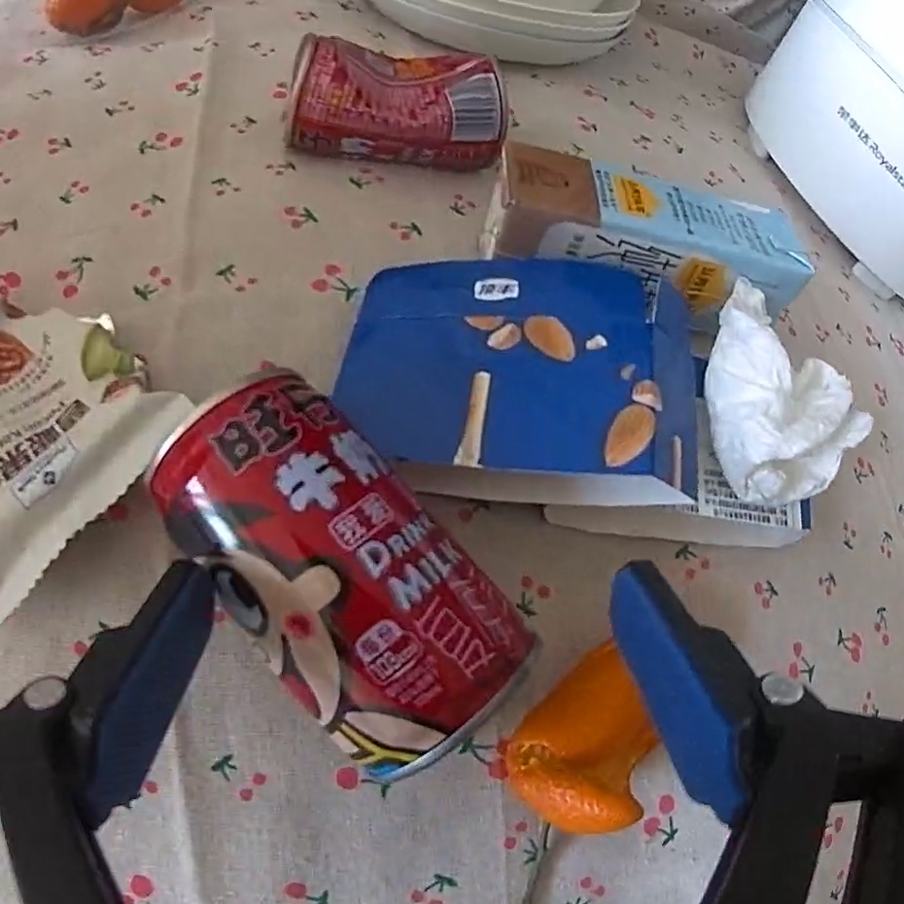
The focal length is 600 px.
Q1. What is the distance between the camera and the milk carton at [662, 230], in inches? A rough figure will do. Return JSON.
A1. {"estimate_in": 7}

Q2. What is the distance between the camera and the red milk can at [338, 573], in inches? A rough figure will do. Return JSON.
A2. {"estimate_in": 4}

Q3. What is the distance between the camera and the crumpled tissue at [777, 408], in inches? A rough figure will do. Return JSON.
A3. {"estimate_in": 6}

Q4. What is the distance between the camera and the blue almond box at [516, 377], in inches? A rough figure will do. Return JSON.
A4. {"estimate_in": 6}

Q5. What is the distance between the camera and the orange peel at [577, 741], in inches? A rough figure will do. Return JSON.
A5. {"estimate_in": 5}

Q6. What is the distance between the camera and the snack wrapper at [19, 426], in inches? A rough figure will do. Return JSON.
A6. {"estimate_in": 6}

